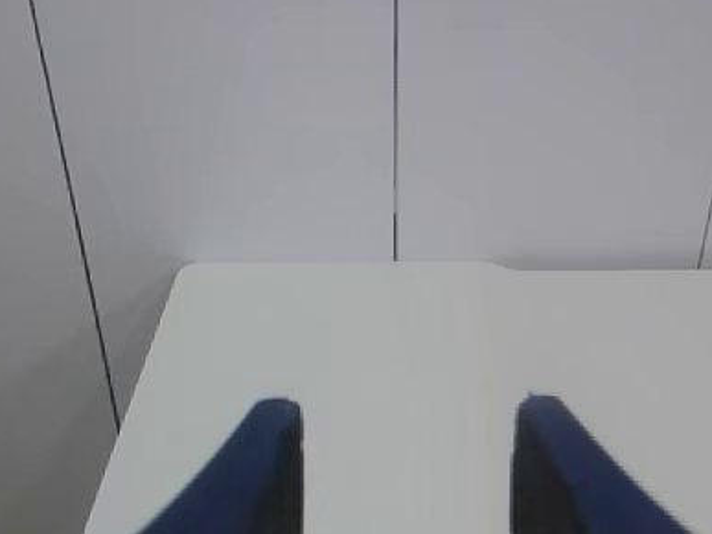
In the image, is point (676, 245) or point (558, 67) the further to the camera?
point (676, 245)

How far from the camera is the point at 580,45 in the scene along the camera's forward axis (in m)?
1.025

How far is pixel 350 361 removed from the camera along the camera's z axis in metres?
1.034

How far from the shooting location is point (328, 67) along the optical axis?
1047 millimetres

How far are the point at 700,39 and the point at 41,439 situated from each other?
107.1 cm

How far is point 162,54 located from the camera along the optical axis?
1043 mm

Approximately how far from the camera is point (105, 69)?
1.056 m

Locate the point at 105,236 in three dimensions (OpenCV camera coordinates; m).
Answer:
(-0.324, -0.040, 1.191)

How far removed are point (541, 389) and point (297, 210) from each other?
0.388 metres

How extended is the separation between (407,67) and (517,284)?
0.317m

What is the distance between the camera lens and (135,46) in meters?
1.039

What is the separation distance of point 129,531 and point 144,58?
522 mm

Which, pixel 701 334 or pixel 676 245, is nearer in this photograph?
pixel 701 334

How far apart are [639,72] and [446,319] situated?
0.371 meters

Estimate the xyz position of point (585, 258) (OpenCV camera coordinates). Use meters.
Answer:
(0.306, -0.011, 1.193)

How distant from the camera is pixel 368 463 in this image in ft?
2.948

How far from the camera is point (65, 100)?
3.545 ft

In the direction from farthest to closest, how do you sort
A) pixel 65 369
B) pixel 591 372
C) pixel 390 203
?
pixel 65 369 > pixel 390 203 > pixel 591 372

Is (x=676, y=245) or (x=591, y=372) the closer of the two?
(x=591, y=372)

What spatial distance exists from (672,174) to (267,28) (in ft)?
1.735

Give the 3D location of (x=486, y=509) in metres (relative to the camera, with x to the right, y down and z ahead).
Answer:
(0.121, 0.223, 0.843)

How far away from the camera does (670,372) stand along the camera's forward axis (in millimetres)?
1001

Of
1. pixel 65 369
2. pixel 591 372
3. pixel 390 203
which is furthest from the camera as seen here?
pixel 65 369
